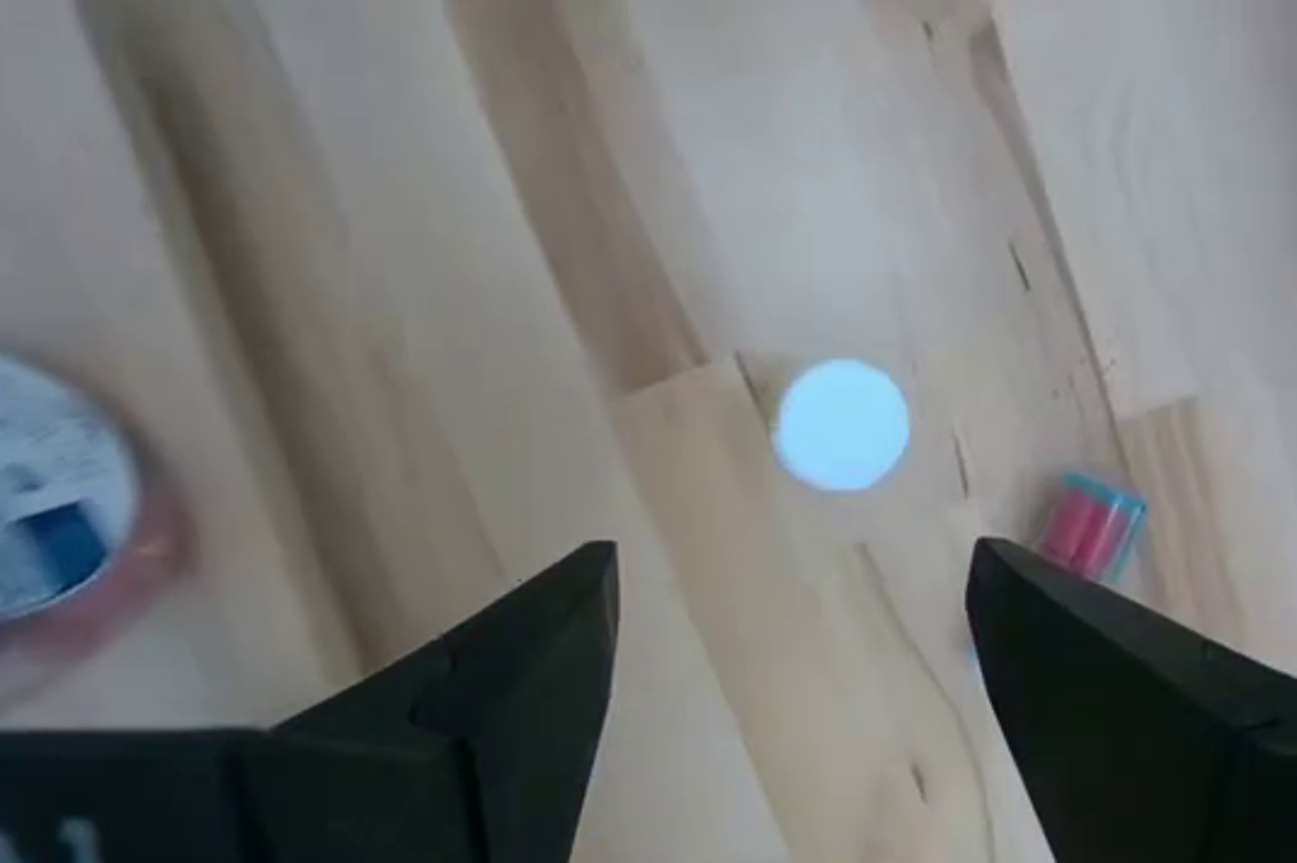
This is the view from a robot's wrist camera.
Seen from the camera, does reaching the small white-capped bottle located at (844,425) from its left put the hand between the pink bottle located at (1094,524) and the small white-capped bottle located at (844,425)?
[A] yes
[B] no
B
If you rotated the image a full 360 degrees, which side of the small white-capped bottle located at (844,425) would the pink bottle located at (1094,524) be on, right or left?
[A] right
[B] left
A
